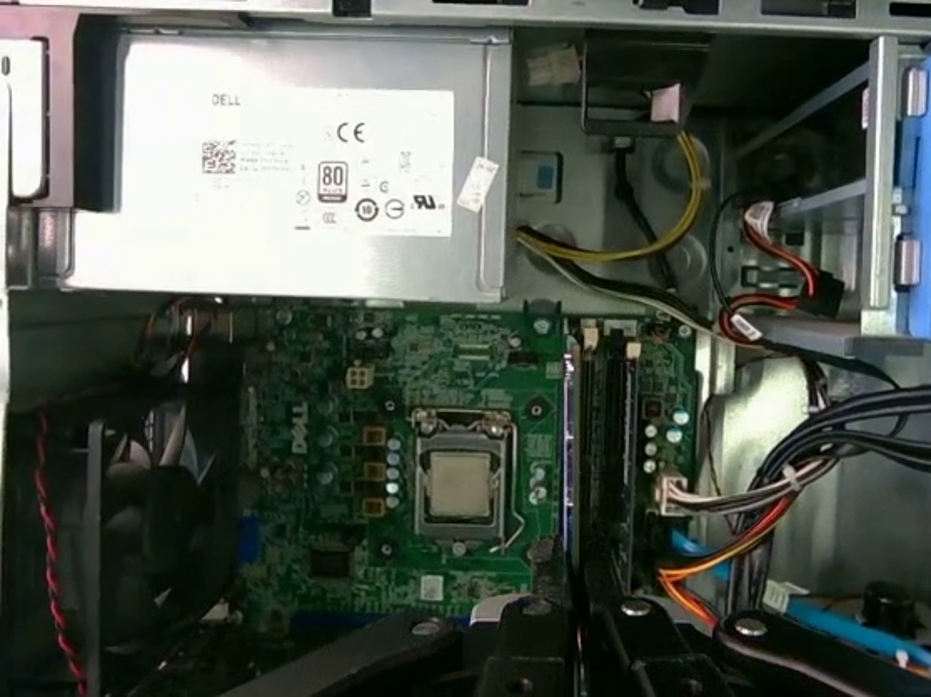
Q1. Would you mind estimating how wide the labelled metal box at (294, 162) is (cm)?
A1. 7.7 cm.

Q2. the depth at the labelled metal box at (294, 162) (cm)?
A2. 19.4 cm.

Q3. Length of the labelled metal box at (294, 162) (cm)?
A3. 11.6 cm.

